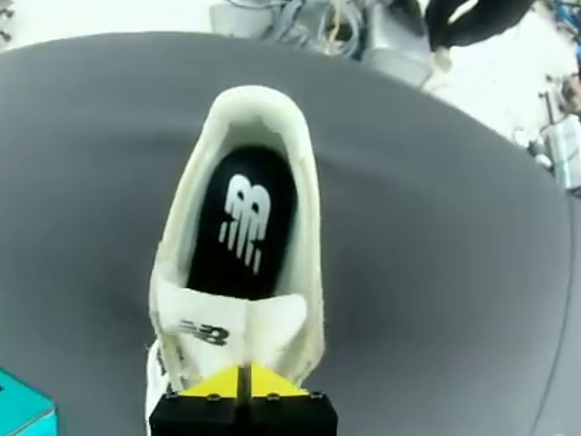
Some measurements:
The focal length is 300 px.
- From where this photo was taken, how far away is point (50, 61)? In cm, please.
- around 23.5 centimetres
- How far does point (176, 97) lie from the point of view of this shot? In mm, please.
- around 242 millimetres
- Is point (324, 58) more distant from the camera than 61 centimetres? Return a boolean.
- false
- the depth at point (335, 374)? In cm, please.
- around 21.5 centimetres
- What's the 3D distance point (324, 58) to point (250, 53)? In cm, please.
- around 7.2 centimetres
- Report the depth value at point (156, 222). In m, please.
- around 0.218 metres
